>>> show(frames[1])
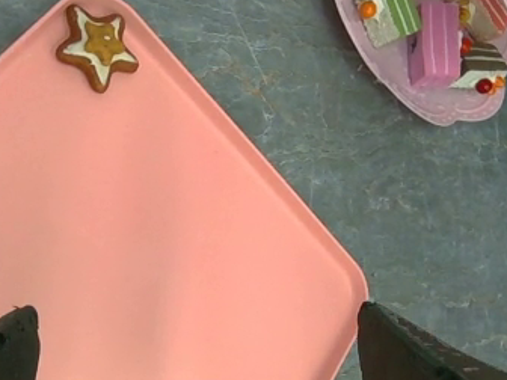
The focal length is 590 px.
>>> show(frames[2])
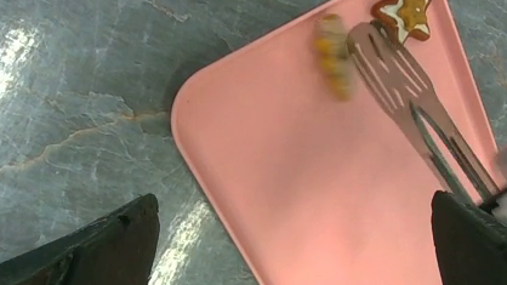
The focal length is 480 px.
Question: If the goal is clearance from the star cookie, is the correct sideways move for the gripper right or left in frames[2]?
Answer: Left.

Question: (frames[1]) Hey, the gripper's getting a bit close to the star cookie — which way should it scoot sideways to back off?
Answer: Right.

